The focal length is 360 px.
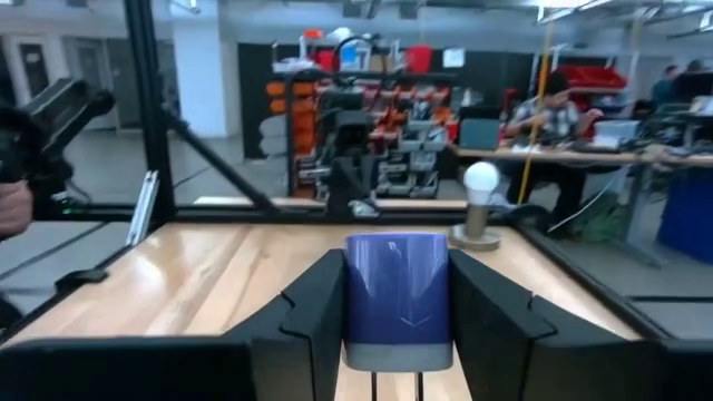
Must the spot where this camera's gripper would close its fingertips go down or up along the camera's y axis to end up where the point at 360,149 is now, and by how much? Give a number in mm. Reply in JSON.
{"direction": "up", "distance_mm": 101}

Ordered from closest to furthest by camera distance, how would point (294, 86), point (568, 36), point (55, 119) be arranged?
point (55, 119) → point (294, 86) → point (568, 36)

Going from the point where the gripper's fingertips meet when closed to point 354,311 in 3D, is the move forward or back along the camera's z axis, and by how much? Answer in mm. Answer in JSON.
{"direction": "back", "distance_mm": 20}

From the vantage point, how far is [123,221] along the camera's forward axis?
2.445 feet

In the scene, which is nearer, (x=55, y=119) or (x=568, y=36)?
(x=55, y=119)

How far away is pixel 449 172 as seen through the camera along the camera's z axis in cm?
243.8

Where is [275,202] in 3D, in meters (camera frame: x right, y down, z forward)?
(-0.199, 0.002, 0.844)

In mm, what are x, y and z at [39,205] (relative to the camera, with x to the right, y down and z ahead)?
(-660, 9, 725)

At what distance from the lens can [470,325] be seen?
0.265 ft

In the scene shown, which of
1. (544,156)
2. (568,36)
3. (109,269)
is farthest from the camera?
(568,36)

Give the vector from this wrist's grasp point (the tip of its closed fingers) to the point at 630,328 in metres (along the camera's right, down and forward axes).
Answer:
(0.334, 0.143, 0.339)

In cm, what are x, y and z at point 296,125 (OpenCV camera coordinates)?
(-46.1, -55.9, 261.8)

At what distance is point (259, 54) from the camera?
415.4 centimetres

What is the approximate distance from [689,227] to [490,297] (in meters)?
3.673

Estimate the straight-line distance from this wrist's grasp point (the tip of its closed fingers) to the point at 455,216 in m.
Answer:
0.706

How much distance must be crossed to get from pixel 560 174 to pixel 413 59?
144.6cm

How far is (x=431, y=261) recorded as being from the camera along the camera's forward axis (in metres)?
0.089

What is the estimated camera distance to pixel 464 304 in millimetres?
84

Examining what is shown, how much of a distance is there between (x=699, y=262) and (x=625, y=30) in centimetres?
301.9

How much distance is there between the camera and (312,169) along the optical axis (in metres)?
0.566

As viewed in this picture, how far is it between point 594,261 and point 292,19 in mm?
4279

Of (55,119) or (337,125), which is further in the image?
(55,119)

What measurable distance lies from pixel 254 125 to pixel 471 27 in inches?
115.94

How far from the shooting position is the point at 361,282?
0.293 feet

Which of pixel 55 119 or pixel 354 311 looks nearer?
pixel 354 311

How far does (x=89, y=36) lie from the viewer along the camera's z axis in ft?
14.525

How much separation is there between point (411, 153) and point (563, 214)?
144.3 centimetres
